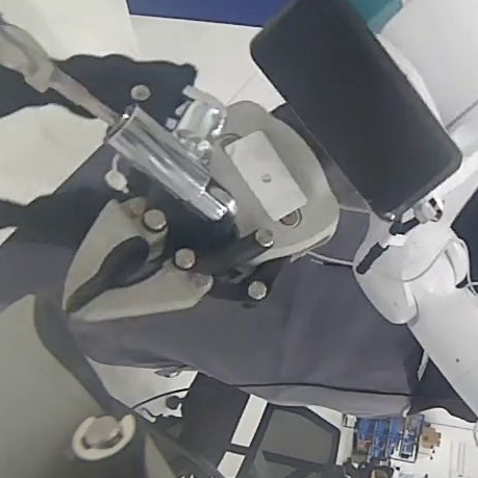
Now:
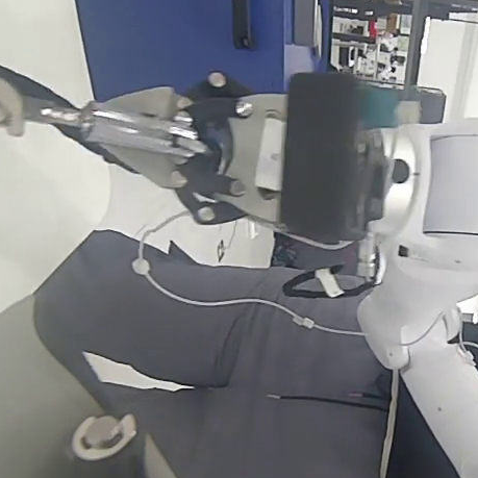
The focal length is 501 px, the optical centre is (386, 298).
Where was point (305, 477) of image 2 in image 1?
[342, 389]
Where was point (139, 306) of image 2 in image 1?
hidden
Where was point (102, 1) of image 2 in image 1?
out of view
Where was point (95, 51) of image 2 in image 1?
out of view
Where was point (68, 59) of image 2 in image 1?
out of view
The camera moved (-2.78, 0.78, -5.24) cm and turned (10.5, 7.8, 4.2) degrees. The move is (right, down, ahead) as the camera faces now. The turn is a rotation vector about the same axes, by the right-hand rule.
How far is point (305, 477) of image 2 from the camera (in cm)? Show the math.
In image 1: (342, 389)
Lens distortion: small
Without the rotation = (342, 389) rotated by (-10.5, -7.8, -4.2) degrees = (278, 497)
Parallax in x = 278 - 305 = -27 px
Pixels from centre = 278 - 386 = -108 px
Depth = (focal length * move right - pixels from centre * move ahead) / parallax = (501 * (-2.78) - (-108) * (-5.24)) / (-27) = (-1392.78 - 565.92) / (-27) = -1958.7 / (-27) = 72.5 cm
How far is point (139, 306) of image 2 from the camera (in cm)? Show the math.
In image 1: hidden, so can't triangulate
Depth by eye: about 81.4 cm
